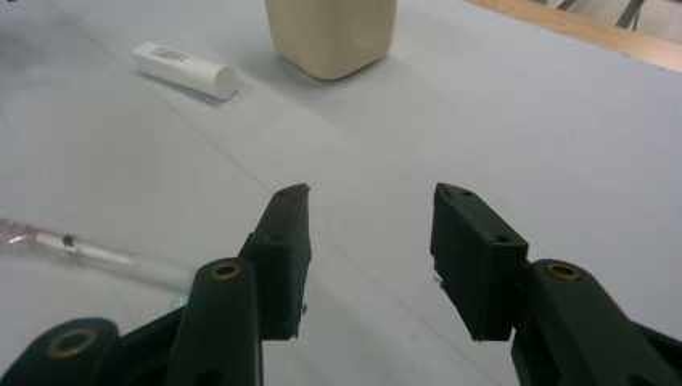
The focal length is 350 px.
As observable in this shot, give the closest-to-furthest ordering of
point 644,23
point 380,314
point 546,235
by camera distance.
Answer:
1. point 380,314
2. point 546,235
3. point 644,23

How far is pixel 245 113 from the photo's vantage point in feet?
0.825

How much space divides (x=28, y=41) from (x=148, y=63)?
15.6 cm

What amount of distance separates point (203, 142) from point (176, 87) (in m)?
0.073

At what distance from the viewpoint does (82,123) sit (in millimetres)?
249

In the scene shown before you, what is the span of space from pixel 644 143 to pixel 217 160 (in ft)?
0.908

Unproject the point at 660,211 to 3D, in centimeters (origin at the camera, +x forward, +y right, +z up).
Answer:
(19.3, 17.8, -1.1)

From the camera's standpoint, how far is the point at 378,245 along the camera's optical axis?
18.2 cm

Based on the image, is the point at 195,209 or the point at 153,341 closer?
the point at 153,341

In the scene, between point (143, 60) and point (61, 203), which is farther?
point (143, 60)

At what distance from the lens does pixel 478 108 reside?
0.825 feet

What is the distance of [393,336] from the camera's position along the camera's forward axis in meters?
0.154

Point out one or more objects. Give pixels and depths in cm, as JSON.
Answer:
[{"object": "cup", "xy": [333, 36], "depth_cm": 23.6}]

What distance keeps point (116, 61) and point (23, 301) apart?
0.710 ft

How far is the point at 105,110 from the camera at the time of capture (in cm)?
25.7

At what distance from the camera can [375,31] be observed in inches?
10.07

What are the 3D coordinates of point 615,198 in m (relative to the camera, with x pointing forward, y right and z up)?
(0.200, 0.158, -0.004)

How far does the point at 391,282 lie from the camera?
0.170m
